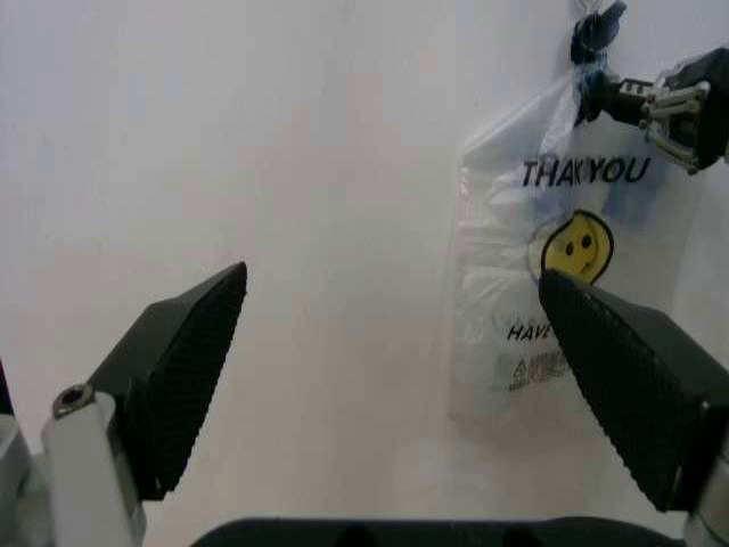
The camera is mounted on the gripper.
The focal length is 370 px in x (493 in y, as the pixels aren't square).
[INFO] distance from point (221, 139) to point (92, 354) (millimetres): 300
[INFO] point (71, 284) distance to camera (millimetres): 501
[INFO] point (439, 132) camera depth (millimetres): 464
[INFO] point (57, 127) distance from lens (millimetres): 462
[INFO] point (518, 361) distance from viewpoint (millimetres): 478
